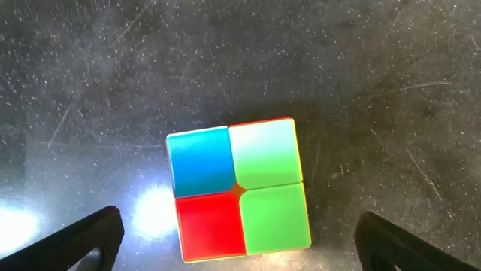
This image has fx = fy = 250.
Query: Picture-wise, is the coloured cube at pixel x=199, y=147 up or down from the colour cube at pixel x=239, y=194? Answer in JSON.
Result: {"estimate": "up"}
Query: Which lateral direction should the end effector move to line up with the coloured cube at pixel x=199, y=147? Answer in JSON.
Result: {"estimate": "left"}
